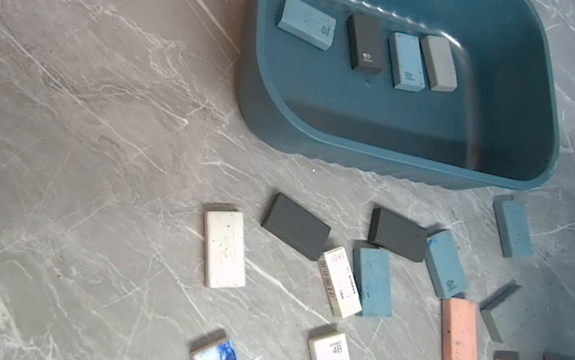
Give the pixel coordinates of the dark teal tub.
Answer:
(360, 159)

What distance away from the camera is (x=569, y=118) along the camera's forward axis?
456 mm

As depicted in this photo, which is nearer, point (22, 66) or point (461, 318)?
point (22, 66)

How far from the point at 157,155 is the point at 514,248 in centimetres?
30.2

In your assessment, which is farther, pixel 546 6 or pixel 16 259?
pixel 546 6

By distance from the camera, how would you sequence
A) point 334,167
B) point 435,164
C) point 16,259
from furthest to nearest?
point 334,167
point 435,164
point 16,259

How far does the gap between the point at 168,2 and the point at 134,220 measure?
147mm

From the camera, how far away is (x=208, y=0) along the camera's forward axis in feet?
0.96

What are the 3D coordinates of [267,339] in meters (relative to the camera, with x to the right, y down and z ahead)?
(-0.015, 0.096, 0.265)

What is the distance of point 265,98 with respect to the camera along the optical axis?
22.9cm

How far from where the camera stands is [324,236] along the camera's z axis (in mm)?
287

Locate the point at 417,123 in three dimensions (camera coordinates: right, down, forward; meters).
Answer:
(0.105, -0.045, 0.355)

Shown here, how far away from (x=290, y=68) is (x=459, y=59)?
0.18 meters

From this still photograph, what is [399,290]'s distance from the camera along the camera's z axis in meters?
0.32

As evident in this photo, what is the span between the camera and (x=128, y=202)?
24.0 centimetres

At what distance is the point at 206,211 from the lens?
26.2 centimetres

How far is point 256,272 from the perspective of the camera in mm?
270

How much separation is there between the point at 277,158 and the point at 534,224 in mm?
257
